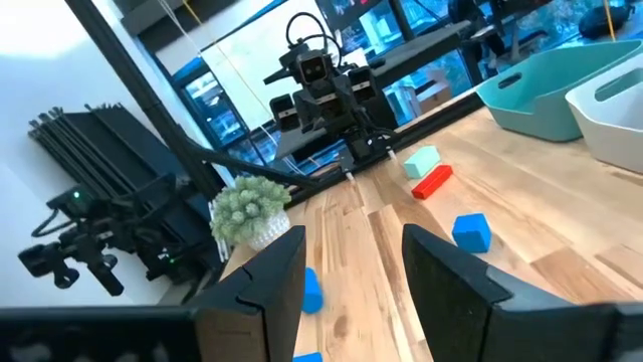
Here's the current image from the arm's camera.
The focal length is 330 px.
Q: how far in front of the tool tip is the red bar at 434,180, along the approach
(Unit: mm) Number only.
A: 385
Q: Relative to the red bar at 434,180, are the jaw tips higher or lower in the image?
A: lower
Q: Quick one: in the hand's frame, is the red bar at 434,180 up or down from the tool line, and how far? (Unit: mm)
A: 122 down
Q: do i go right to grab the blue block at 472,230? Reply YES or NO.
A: YES
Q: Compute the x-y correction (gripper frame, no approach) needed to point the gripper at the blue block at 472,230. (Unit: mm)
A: 140 to the right; 112 down
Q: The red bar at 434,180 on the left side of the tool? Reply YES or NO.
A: NO
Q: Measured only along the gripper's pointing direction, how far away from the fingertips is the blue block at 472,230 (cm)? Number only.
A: 20.6
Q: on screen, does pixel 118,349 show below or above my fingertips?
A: below
